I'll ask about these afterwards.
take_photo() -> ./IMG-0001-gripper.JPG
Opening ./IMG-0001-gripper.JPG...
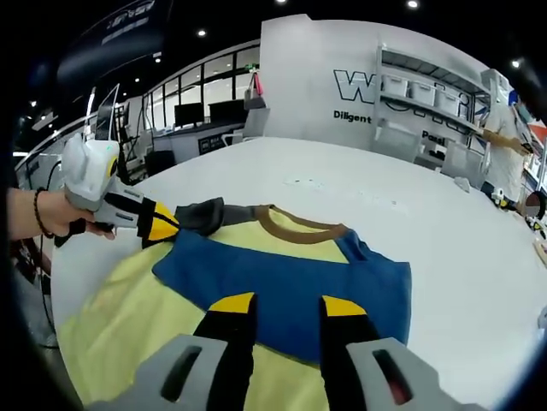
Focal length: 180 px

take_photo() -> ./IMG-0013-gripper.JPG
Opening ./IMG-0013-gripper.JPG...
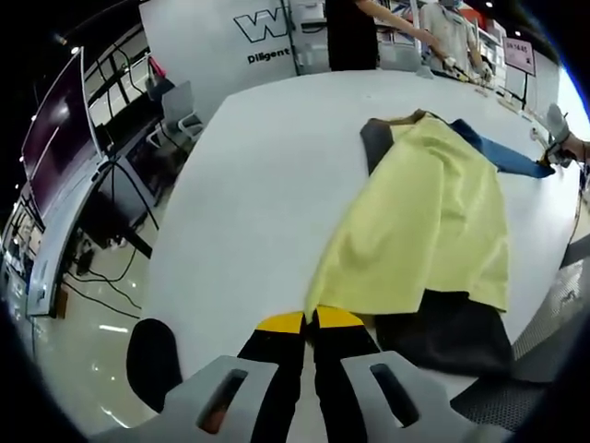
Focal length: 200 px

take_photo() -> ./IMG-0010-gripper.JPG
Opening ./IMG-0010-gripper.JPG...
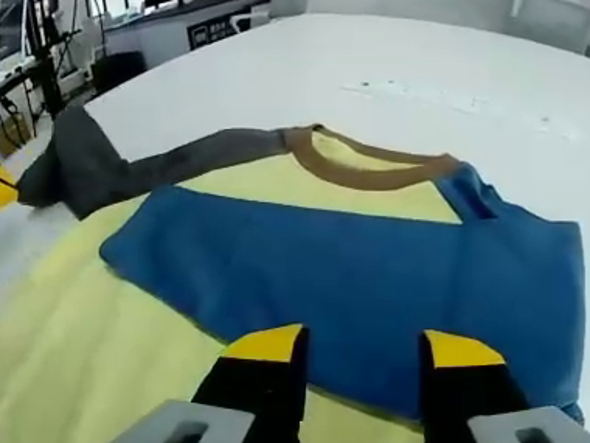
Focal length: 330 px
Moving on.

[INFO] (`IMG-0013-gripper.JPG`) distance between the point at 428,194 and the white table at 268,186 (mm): 196
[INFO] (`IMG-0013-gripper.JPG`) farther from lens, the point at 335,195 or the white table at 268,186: white table at 268,186
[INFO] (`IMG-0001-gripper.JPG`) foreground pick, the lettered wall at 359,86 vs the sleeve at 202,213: sleeve
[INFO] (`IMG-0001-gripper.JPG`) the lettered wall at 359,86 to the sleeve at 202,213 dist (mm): 2625
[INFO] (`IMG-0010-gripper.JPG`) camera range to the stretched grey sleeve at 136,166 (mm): 287
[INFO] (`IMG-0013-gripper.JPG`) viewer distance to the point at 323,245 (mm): 183
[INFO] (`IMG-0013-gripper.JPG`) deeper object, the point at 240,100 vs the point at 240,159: point at 240,100
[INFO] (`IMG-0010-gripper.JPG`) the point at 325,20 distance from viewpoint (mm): 797
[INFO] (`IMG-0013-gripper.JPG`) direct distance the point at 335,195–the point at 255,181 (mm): 116
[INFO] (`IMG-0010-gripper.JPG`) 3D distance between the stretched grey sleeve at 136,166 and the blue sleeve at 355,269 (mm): 230
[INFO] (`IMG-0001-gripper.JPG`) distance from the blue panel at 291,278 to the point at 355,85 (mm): 2660
